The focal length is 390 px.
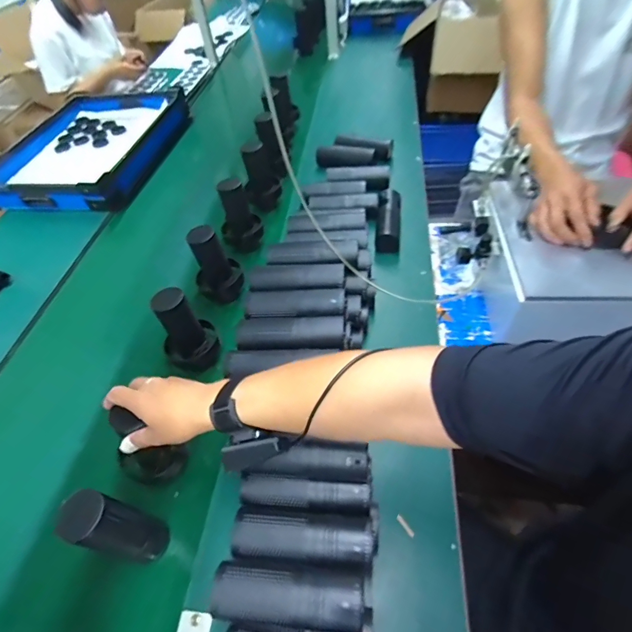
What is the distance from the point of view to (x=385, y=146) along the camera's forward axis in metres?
1.132

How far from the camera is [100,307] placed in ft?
3.005

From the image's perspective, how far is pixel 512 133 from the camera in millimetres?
738

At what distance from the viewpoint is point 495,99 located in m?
0.890

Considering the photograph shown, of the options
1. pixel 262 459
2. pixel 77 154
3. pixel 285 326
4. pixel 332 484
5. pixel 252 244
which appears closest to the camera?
pixel 262 459

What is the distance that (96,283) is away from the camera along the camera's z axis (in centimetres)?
90.8

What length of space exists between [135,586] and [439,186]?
1888 mm

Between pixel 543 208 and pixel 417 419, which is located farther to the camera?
pixel 543 208

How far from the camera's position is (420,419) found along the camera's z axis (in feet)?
1.136

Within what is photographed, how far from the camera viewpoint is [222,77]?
1.880 metres

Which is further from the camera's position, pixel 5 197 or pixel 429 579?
pixel 5 197

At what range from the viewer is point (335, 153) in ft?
3.552

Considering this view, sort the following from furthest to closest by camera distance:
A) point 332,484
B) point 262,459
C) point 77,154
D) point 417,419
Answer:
point 77,154 → point 332,484 → point 262,459 → point 417,419

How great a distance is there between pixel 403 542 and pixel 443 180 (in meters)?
1.755

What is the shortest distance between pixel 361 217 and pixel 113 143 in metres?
1.009

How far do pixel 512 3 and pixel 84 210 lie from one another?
3.737 feet

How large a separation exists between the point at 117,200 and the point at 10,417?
619 mm

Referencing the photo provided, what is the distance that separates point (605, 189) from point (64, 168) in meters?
1.436

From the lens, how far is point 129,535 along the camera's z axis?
0.472 metres

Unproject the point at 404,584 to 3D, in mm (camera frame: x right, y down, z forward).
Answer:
(109, 330, 480)

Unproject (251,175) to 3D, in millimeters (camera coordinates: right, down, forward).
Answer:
(-165, -358, 1000)

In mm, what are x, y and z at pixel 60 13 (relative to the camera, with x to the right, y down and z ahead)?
(-957, -1132, 1463)

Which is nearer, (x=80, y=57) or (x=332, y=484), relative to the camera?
(x=332, y=484)
